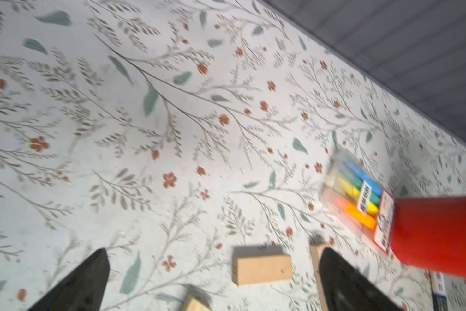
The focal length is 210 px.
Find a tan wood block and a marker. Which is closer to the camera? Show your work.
Tan wood block: pixel (254, 270), depth ≈ 24.1 cm
Marker: pixel (353, 167), depth ≈ 34.7 cm
Compare the depths: 24.1 < 34.7
Closer to the camera: tan wood block
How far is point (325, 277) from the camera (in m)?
0.090
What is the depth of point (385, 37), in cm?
42.0
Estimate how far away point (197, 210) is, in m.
0.246
